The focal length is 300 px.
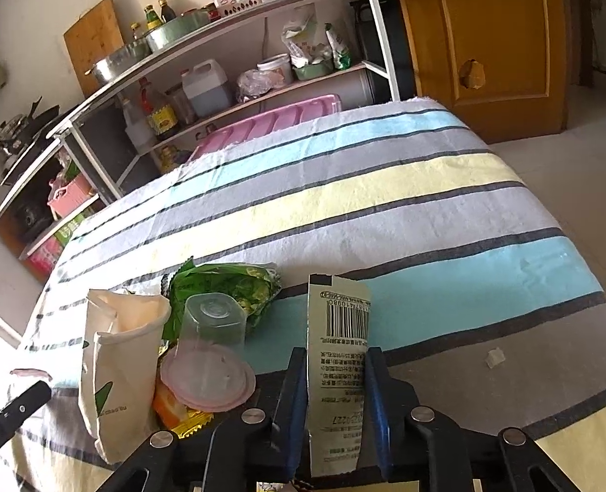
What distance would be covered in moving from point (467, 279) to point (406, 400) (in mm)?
86

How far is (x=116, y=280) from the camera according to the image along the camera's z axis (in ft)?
0.83

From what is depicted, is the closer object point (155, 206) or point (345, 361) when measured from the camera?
point (345, 361)

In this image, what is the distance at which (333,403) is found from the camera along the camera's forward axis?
0.10 metres

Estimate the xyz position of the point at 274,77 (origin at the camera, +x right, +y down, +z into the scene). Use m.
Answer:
(-0.119, -0.627, 1.001)

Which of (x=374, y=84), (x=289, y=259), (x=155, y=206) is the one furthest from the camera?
(x=374, y=84)

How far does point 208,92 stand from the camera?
1.01 meters

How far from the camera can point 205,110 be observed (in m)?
1.07

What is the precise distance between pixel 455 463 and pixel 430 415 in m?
0.02

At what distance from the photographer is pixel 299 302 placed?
0.16 metres

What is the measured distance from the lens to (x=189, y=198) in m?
0.31

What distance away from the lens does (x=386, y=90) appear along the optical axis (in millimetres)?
1014

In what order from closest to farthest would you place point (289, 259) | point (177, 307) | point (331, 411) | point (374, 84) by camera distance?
point (331, 411) → point (177, 307) → point (289, 259) → point (374, 84)

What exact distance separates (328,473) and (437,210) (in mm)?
159

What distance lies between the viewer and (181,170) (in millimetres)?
377

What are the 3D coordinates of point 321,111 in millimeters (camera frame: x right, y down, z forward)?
(47, -419, 881)

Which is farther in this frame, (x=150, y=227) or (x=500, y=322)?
(x=150, y=227)

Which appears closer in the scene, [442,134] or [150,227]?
[442,134]

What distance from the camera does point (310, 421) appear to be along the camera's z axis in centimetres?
9.8

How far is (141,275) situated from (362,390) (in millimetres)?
215

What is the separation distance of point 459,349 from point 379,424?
6.4 cm

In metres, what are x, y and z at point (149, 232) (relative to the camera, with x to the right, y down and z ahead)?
(-0.160, -0.018, 0.290)

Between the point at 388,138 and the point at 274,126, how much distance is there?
0.73 meters
